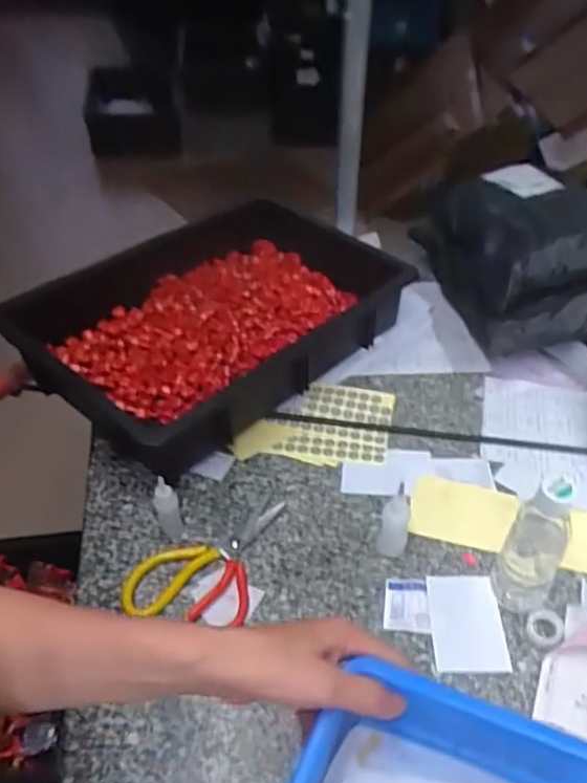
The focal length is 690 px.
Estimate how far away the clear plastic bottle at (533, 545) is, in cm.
66.0
